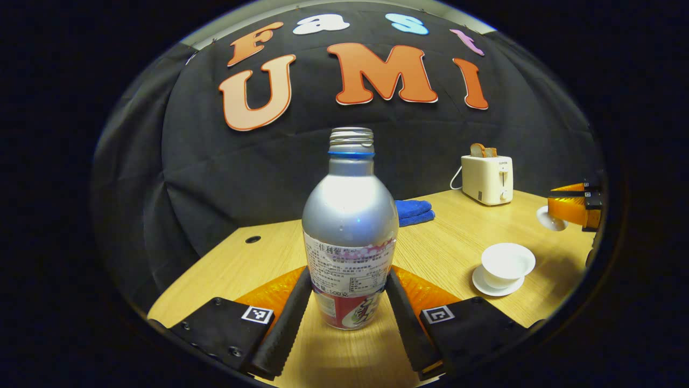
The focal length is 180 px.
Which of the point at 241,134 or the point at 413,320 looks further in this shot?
the point at 241,134

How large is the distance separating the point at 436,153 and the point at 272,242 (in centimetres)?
60.4

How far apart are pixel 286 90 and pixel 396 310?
0.568 m

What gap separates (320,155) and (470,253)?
1.489 ft

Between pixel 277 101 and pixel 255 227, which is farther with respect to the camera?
pixel 255 227

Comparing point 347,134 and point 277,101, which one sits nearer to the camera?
point 347,134

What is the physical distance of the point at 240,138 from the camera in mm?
431

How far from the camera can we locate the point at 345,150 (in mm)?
90

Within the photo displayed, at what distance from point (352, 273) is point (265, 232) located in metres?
0.473

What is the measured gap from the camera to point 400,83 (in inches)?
15.75

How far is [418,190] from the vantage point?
564 mm

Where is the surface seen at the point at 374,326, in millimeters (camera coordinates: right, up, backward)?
(33, -162, -137)

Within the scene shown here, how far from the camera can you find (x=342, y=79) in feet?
1.260

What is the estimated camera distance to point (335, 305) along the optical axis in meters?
0.107

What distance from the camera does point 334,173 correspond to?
9.9 centimetres

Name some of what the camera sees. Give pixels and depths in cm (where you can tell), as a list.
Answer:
- bench (447, 242): 27.8 cm
- water bottle (350, 231)
- teacup (506, 263)

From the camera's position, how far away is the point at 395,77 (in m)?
0.390

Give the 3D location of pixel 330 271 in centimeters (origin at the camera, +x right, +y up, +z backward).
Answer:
(-0.9, -5.1, -9.5)
